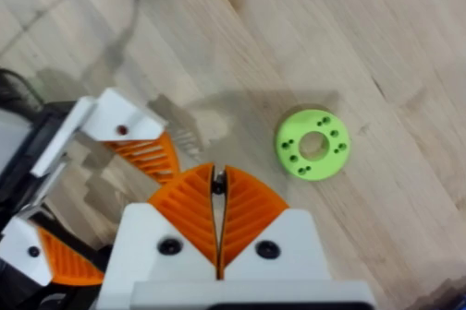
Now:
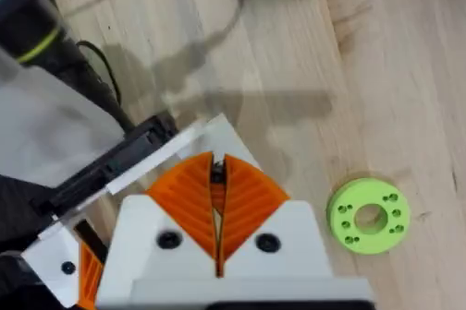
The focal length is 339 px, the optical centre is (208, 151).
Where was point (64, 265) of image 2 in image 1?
[29, 250]
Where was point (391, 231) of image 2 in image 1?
[336, 151]
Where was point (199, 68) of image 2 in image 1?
[121, 65]
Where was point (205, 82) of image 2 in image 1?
[132, 75]
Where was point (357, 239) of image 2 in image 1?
[308, 168]
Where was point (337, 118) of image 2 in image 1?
[255, 67]
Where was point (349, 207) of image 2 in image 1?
[291, 141]
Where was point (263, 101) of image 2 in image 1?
[185, 74]
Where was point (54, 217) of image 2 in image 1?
[6, 214]
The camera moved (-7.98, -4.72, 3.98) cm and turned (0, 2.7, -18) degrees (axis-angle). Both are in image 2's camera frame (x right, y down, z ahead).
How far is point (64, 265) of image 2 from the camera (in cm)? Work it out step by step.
Same point in image 1: (29, 250)
Lens distortion: small
Corrected for the turn = (29, 250) rotated by (0, -2.7, 18) degrees = (-14, 188)
Disparity in x = -14 − 64 = -78 px
Pixels from centre = -14 − 208 = -222 px
Depth = (focal length × move right − pixels from centre × move ahead) ÷ disparity = (339 × (-7.98) − (-222) × 3.98) ÷ (-78) = (-2705.22 − (-883.56)) ÷ (-78) = -1821.66 ÷ (-78) = 23.4 cm
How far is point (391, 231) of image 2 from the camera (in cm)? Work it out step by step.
Same point in image 1: (336, 151)
Lens distortion: small
Corrected for the turn = (336, 151) rotated by (0, -2.7, 18) degrees = (312, 187)
Disparity in x = 312 − 391 = -79 px
Pixels from centre = 312 − 208 = 104 px
Depth = (focal length × move right − pixels from centre × move ahead) ÷ disparity = (339 × (-7.98) − 104 × 3.98) ÷ (-79) = (-2705.22 − 413.92) ÷ (-79) = -3119.14 ÷ (-79) = 39.5 cm
